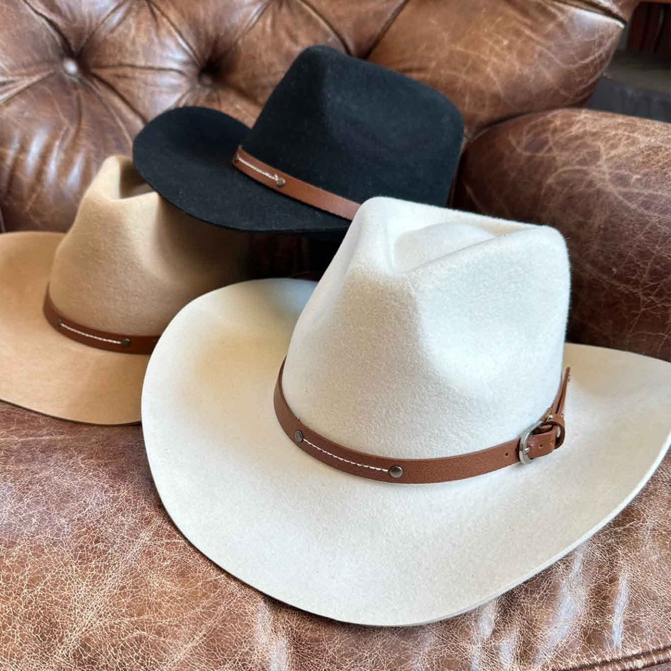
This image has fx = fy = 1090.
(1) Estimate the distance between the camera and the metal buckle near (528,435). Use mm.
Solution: 687 mm.
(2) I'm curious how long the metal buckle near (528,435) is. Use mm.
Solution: 37 mm.
